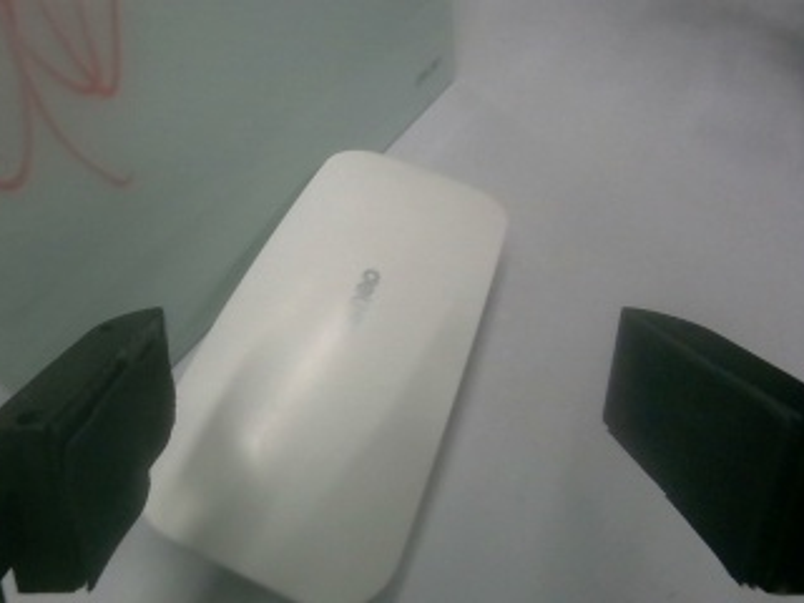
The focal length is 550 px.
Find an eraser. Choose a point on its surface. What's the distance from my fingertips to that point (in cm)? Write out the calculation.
Where the fingertips would meet: at (380, 338), depth ≈ 11.4 cm
Eraser: at (342, 378), depth ≈ 13.9 cm
Ahead = object depth - fingertip depth = 13.9 - 11.4 = 2.5 cm
Right of the fingertips ≈ -0.7 cm
Down from the fingertips ≈ 1.2 cm
Total distance = √(ahead² + right² + down²) = √(2.5² + (-0.7)² + 1.2²) = 2.9 cm
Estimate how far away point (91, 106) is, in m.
0.12
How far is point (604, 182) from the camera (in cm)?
22.2
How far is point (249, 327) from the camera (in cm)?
14.4
